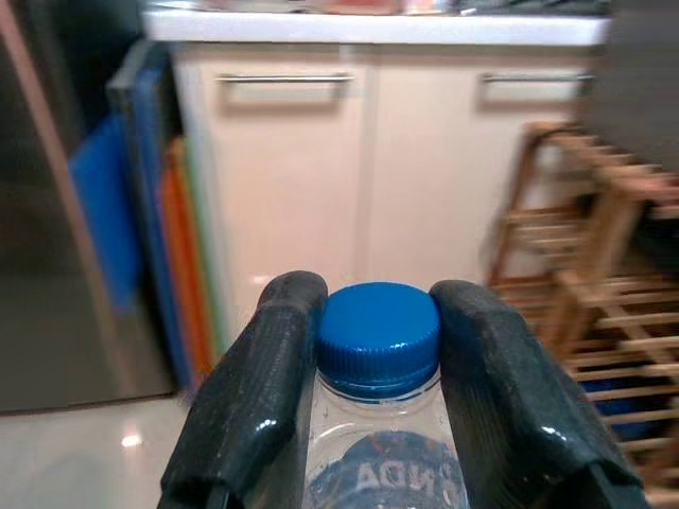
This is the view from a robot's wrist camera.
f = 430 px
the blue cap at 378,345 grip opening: 2.3 centimetres
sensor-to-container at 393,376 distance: 8.2 centimetres
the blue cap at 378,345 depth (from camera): 8.2 centimetres
